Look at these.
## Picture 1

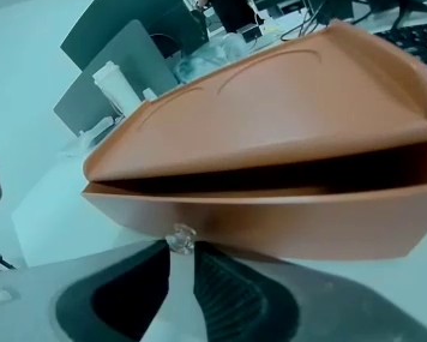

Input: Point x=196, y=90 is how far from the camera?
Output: 18.1 cm
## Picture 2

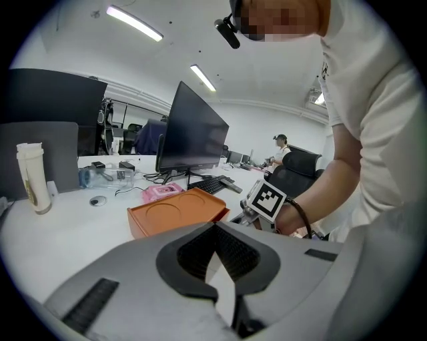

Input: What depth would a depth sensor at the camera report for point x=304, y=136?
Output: 260.2 cm
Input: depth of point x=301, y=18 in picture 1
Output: 50.9 cm
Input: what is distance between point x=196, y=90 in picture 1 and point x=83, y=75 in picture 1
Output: 68.9 cm
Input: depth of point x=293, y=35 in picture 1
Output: 38.4 cm
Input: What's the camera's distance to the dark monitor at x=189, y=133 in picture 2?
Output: 47.3 cm
